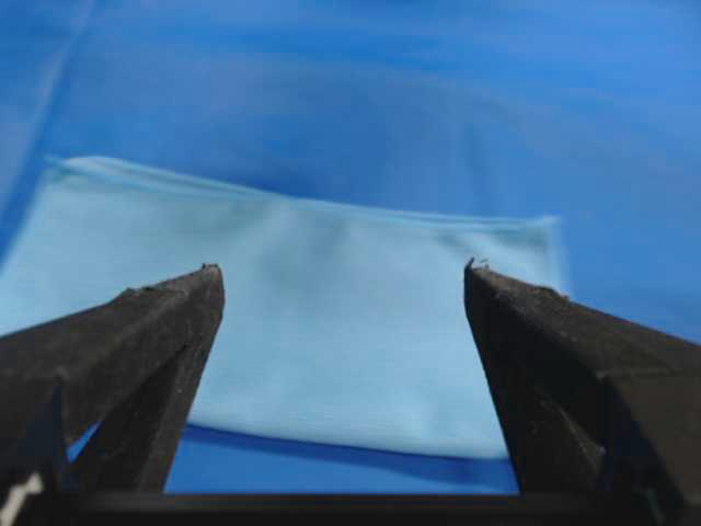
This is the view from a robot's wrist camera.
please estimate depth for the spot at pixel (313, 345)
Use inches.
The spot at pixel (313, 345) is at a depth of 13.6 inches.
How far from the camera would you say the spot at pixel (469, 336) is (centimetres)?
The spot at pixel (469, 336) appears at a camera distance of 35.7 centimetres.
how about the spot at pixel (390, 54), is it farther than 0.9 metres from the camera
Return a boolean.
False
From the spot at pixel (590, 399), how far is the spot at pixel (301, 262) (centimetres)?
As the crow flies, the spot at pixel (590, 399) to the spot at pixel (301, 262) is 28.8 centimetres.
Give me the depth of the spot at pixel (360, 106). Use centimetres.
Measured from the camera, the spot at pixel (360, 106) is 46.9 centimetres away.
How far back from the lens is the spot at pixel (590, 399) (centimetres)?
The range from the camera to the spot at pixel (590, 399) is 9.7 centimetres.
